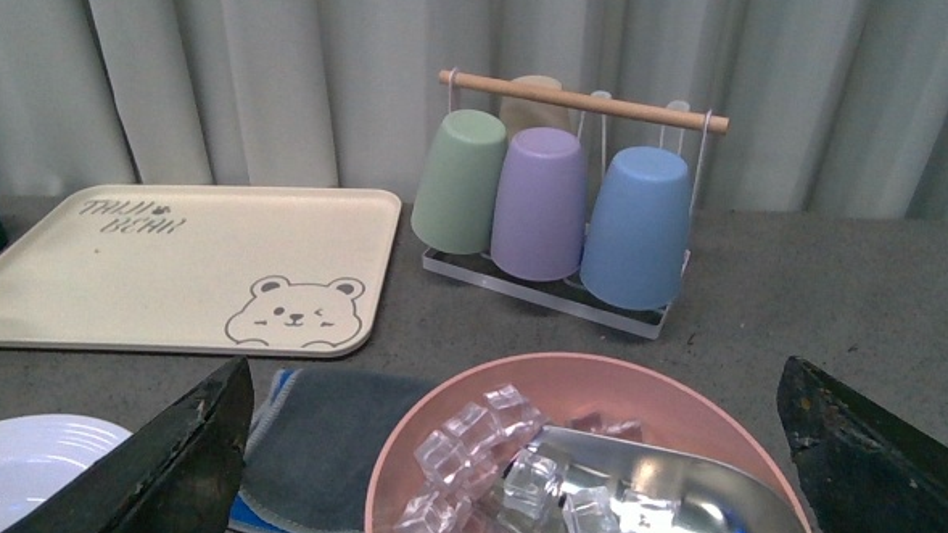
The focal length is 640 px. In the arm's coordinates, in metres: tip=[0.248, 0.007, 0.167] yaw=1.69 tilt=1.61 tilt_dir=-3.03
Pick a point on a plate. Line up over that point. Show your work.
Plate: pixel (0, 469)
Spot straight below the gripper: below the image
Error right in the image ~ -0.302 m
Error up in the image ~ 0.208 m
Image right, in the arm's axes = (cos(yaw), sin(yaw)) = (cos(1.69), sin(1.69)) = (-0.119, 0.993)
Image up, in the arm's axes = (-sin(yaw), cos(yaw)) = (-0.993, -0.119)
Move = error right * image right + error up * image up = -0.302 * (-0.119, 0.993) + 0.208 * (-0.993, -0.119) = (-0.171, -0.325) m
Goal = tip + move = (0.248, 0.007) + (-0.171, -0.325) = (0.077, -0.318) m
Distance to move = sqrt((-0.171)**2 + (-0.325)**2) = 0.367 m
Lined up already (within 0.02 m)? 0.367 >= 0.02, so no
